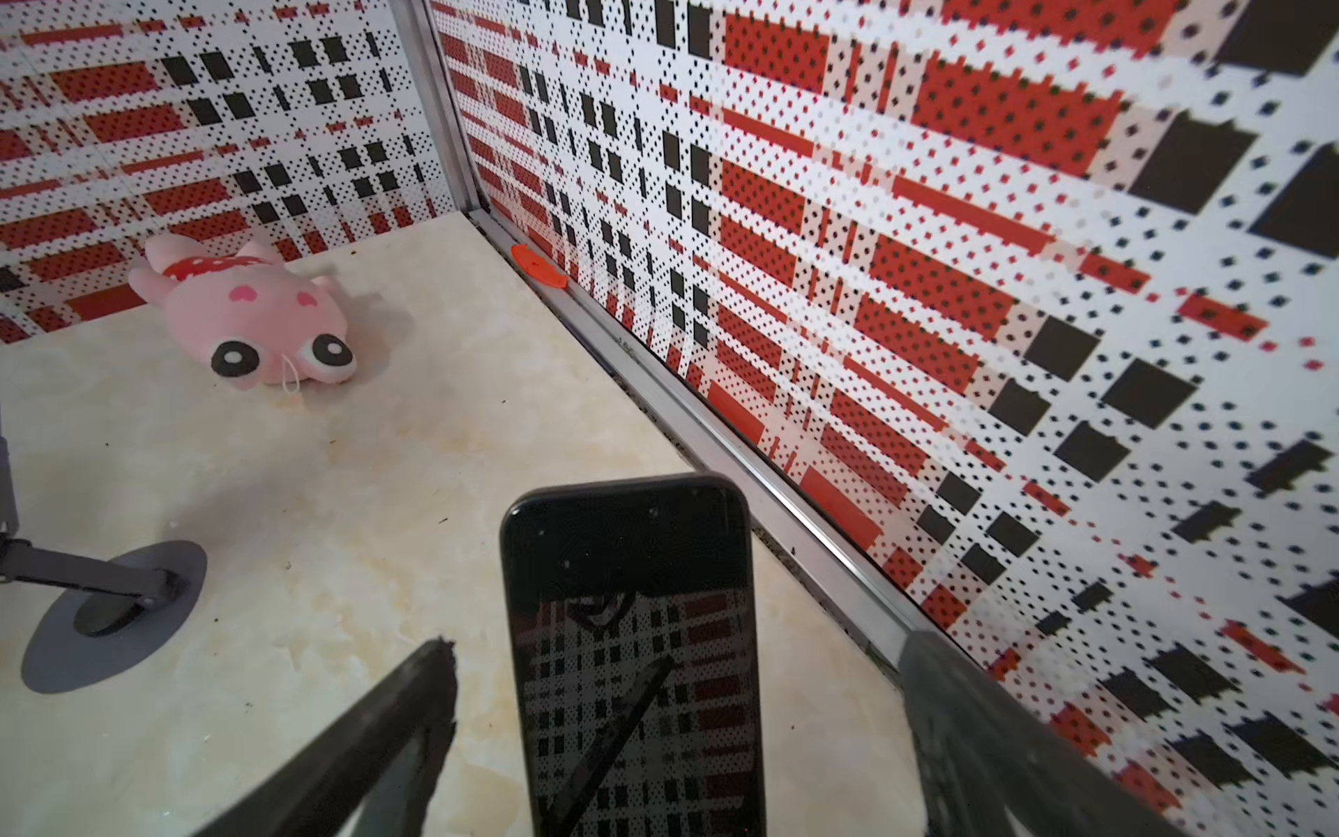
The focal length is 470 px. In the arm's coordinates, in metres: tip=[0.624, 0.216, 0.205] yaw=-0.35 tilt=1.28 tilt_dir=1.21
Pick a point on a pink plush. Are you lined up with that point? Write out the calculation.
Pink plush: at (246, 319)
Going straight down, the gripper lands at: (663, 762)
Offset right in the picture ~ -0.322 m
Offset up in the picture ~ 0.274 m
Picture right, in the arm's axes = (cos(yaw), sin(yaw)) = (cos(-0.35), sin(-0.35)) = (0.939, -0.343)
Picture up, in the arm's axes = (-sin(yaw), cos(yaw)) = (0.343, 0.939)
Move = offset right * picture right + offset up * picture up = -0.322 * (0.939, -0.343) + 0.274 * (0.343, 0.939) = (-0.208, 0.368) m
Goal = tip + move = (0.624, 0.216) + (-0.208, 0.368) = (0.416, 0.584) m
Distance to move = sqrt((-0.208)**2 + 0.368**2) = 0.423 m
Lined up (within 0.02 m)? 0.423 >= 0.02, so no
